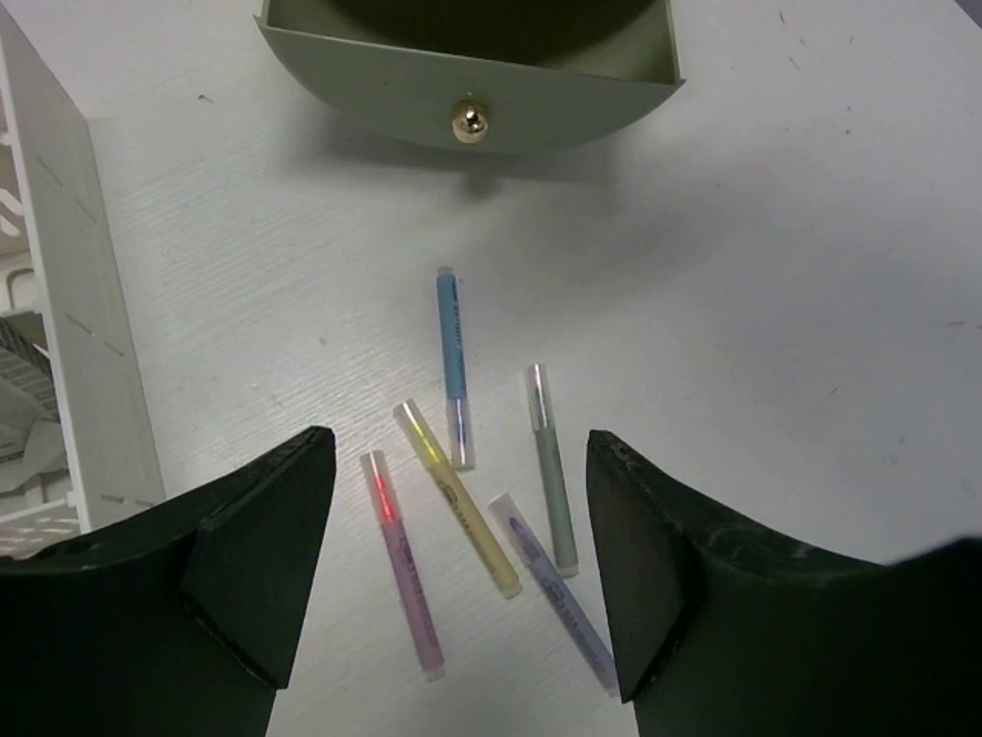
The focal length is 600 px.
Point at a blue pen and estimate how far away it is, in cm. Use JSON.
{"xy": [458, 407], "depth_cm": 33.9}
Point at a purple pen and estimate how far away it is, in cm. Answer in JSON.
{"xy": [373, 461], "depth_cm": 32.4}
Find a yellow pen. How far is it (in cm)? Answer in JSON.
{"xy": [407, 413], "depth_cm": 33.4}
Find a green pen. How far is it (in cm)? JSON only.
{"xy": [543, 423], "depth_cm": 34.6}
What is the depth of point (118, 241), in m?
0.34
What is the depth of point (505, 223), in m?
0.39
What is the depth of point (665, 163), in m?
0.42
